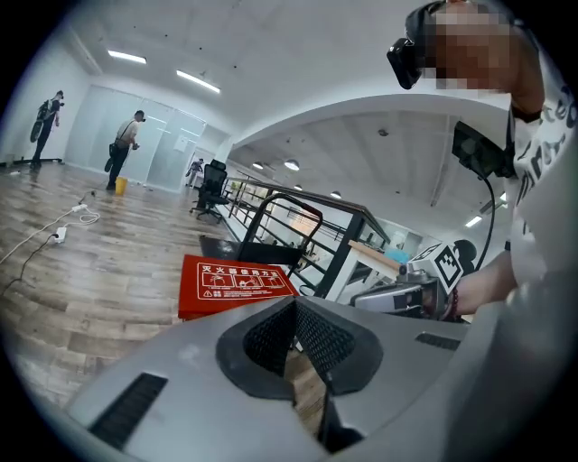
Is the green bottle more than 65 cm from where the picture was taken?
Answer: I can't find the green bottle in this picture.
How far off is the surface at (191, 139) from whoever took this picture in centimetres?
Answer: The distance from the camera to the surface at (191, 139) is 311.0 cm.
Does this frame include the red box?
Answer: yes
